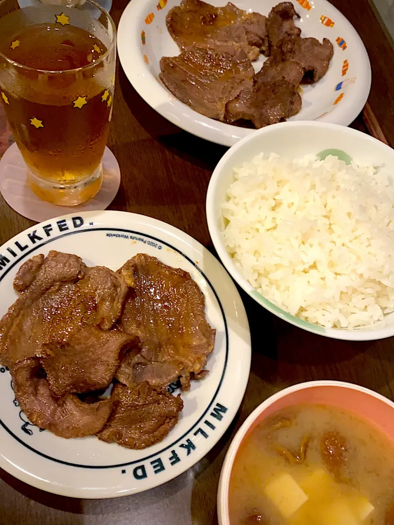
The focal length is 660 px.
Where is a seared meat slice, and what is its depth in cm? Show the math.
Pixel: (163, 322)
Opposite edges: (155, 258), (170, 382)
Apparent size = √((170 − 155)² + (382 − 258)²) = 125 px
True size ≈ 8.3 cm
Depth = focal length × true size ÷ apparent size = 660 × 8.3 ÷ 125 = 43.8 cm
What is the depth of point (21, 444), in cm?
38.9
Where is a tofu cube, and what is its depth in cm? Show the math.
Pixel: (285, 494)
Opposite edges: (273, 479), (296, 509)
Apparent size = √((296 − 273)² + (509 − 479)²) = 38 px
True size ≈ 2.2 cm
Depth = focal length × true size ÷ apparent size = 660 × 2.2 ÷ 38 = 38.2 cm
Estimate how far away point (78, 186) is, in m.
0.485
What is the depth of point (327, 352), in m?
0.469
